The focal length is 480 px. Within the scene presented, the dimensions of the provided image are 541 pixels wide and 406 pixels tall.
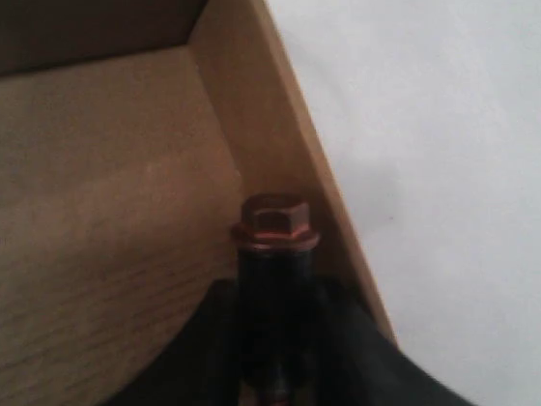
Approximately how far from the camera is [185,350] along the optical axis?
84 mm

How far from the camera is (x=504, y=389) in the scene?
21.3 cm

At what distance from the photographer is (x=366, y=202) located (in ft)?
0.673

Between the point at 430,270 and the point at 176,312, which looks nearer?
the point at 176,312

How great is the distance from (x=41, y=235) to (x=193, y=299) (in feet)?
0.176

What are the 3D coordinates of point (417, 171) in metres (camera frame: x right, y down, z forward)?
(0.067, -0.014, 0.218)

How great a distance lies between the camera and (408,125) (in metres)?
0.220

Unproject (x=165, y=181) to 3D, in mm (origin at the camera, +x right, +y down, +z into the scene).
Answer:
(-37, -8, 170)

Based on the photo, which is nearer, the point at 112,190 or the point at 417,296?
the point at 112,190

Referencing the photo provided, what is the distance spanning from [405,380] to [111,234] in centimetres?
11.5

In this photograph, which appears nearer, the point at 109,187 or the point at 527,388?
the point at 109,187

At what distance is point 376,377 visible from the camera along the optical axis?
0.075 m

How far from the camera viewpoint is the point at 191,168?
0.174 m

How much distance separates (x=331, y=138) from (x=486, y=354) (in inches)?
4.54

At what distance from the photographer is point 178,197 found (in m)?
0.170

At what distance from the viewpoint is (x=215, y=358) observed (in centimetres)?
8.2

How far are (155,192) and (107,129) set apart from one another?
27 millimetres

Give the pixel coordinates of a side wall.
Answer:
(279, 131)
